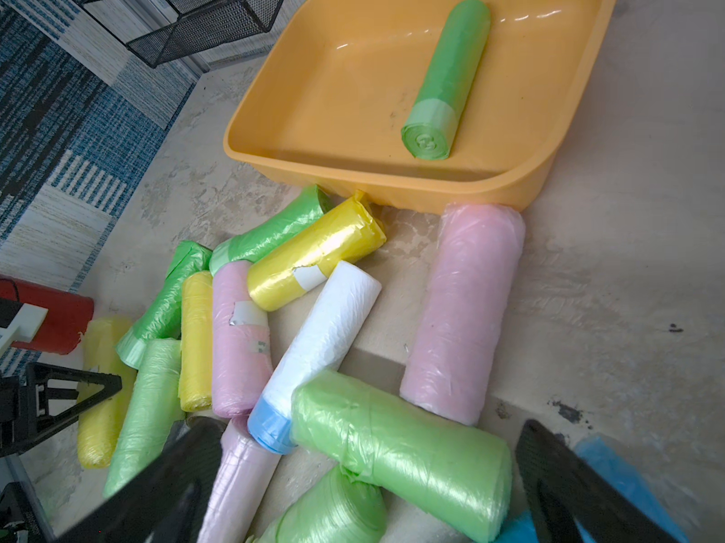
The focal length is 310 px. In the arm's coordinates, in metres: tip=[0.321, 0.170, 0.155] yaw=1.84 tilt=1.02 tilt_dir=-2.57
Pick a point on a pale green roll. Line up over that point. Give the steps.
Pale green roll: pixel (400, 451)
Where the gripper would land: (445, 444)
Error right in the picture ≈ -0.026 m
Error up in the picture ≈ -0.003 m
Picture right, in the arm's axes = (cos(yaw), sin(yaw)) = (cos(1.84), sin(1.84)) = (-0.266, 0.964)
Picture up, in the arm's axes = (-sin(yaw), cos(yaw)) = (-0.964, -0.266)
Move = error right * picture right + error up * picture up = -0.026 * (-0.266, 0.964) + (-0.003) * (-0.964, -0.266) = (0.010, -0.024) m
Goal = tip + move = (0.321, 0.170) + (0.010, -0.024) = (0.331, 0.146) m
Length of the move = sqrt(0.010^2 + (-0.024)^2) = 0.026 m
Lined up before the move (within 0.02 m)? 0.026 >= 0.02, so no
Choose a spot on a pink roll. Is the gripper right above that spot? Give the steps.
Pink roll: pixel (461, 310)
Where the gripper would land: (445, 444)
Error right in the picture ≈ 0.019 m
Error up in the picture ≈ 0.070 m
Picture right, in the arm's axes = (cos(yaw), sin(yaw)) = (cos(1.84), sin(1.84)) = (-0.266, 0.964)
Picture up, in the arm's axes = (-sin(yaw), cos(yaw)) = (-0.964, -0.266)
Move = error right * picture right + error up * picture up = 0.019 * (-0.266, 0.964) + 0.070 * (-0.964, -0.266) = (-0.073, 0.000) m
Goal = tip + move = (0.321, 0.170) + (-0.073, 0.000) = (0.248, 0.170) m
Length of the move = sqrt((-0.073)^2 + 0.000^2) = 0.073 m
Lined up (within 0.02 m)? 0.073 >= 0.02, so no
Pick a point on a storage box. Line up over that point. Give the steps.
Storage box: pixel (339, 94)
Where the gripper would land: (445, 444)
Error right in the picture ≈ -0.099 m
Error up in the picture ≈ 0.373 m
Picture right, in the arm's axes = (cos(yaw), sin(yaw)) = (cos(1.84), sin(1.84)) = (-0.266, 0.964)
Picture up, in the arm's axes = (-sin(yaw), cos(yaw)) = (-0.964, -0.266)
Move = error right * picture right + error up * picture up = -0.099 * (-0.266, 0.964) + 0.373 * (-0.964, -0.266) = (-0.333, -0.195) m
Goal = tip + move = (0.321, 0.170) + (-0.333, -0.195) = (-0.012, -0.025) m
Length of the move = sqrt((-0.333)^2 + (-0.195)^2) = 0.386 m
Lined up before the move (within 0.02 m)? 0.386 >= 0.02, so no
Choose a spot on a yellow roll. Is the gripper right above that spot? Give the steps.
Yellow roll: pixel (103, 338)
Where the gripper would land: (445, 444)
Error right in the picture ≈ -0.420 m
Error up in the picture ≈ 0.106 m
Picture right, in the arm's axes = (cos(yaw), sin(yaw)) = (cos(1.84), sin(1.84)) = (-0.266, 0.964)
Picture up, in the arm's axes = (-sin(yaw), cos(yaw)) = (-0.964, -0.266)
Move = error right * picture right + error up * picture up = -0.420 * (-0.266, 0.964) + 0.106 * (-0.964, -0.266) = (0.010, -0.433) m
Goal = tip + move = (0.321, 0.170) + (0.010, -0.433) = (0.331, -0.263) m
Length of the move = sqrt(0.010^2 + (-0.433)^2) = 0.433 m
Lined up (within 0.02 m)? 0.433 >= 0.02, so no
